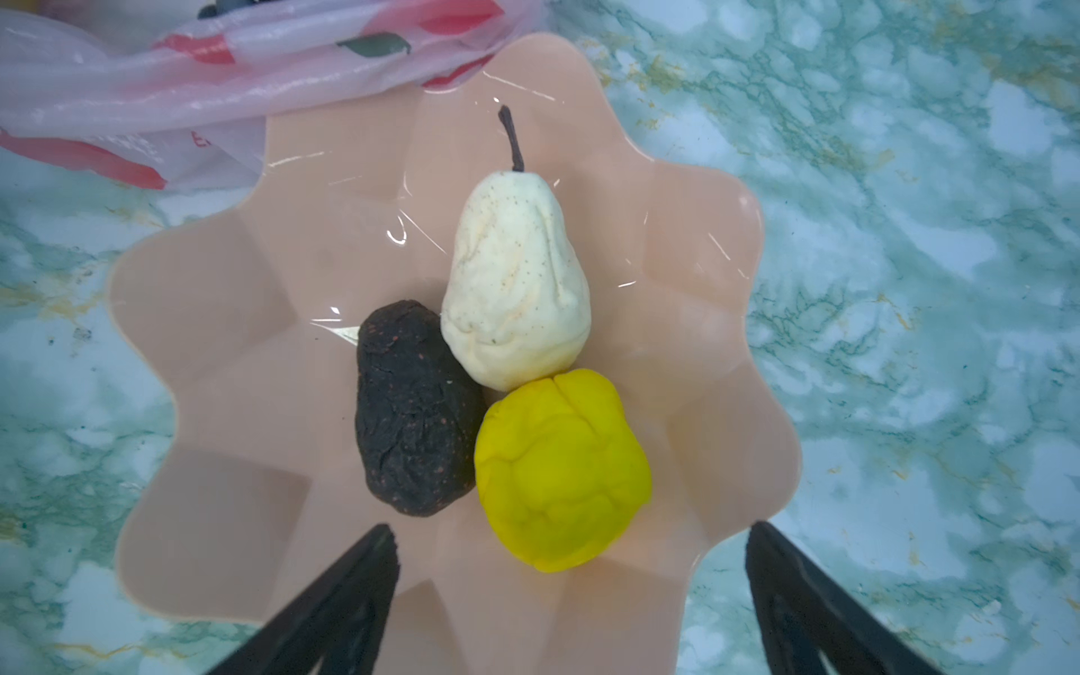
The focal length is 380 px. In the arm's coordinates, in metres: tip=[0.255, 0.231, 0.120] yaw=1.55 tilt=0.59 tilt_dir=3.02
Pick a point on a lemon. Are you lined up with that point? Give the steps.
Lemon: at (561, 467)
Going straight down, the gripper lands at: (556, 503)
Error right in the picture ≈ 0.002 m
Error up in the picture ≈ 0.011 m
Picture right, in the arm's axes = (cos(yaw), sin(yaw)) = (cos(1.55), sin(1.55)) = (0.021, 1.000)
Picture up, in the arm's axes = (-sin(yaw), cos(yaw)) = (-1.000, 0.021)
Move = error right * picture right + error up * picture up = 0.002 * (0.021, 1.000) + 0.011 * (-1.000, 0.021) = (-0.011, 0.002) m
New position = tip + move = (0.255, 0.231) + (-0.011, 0.002) = (0.244, 0.233) m
Distance to move = sqrt((-0.011)^2 + 0.002^2) = 0.011 m
Lined up (within 0.02 m)? 0.011 < 0.02, so yes
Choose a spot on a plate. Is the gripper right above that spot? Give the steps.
Plate: at (192, 349)
Going straight down, the gripper lands at: (556, 503)
Error right in the picture ≈ -0.141 m
Error up in the picture ≈ 0.048 m
Picture right, in the arm's axes = (cos(yaw), sin(yaw)) = (cos(1.55), sin(1.55)) = (0.021, 1.000)
Picture up, in the arm's axes = (-sin(yaw), cos(yaw)) = (-1.000, 0.021)
Move = error right * picture right + error up * picture up = -0.141 * (0.021, 1.000) + 0.048 * (-1.000, 0.021) = (-0.051, -0.140) m
New position = tip + move = (0.255, 0.231) + (-0.051, -0.140) = (0.204, 0.091) m
Distance to move = sqrt((-0.051)^2 + (-0.140)^2) = 0.149 m
Lined up (within 0.02 m)? 0.149 >= 0.02, so no
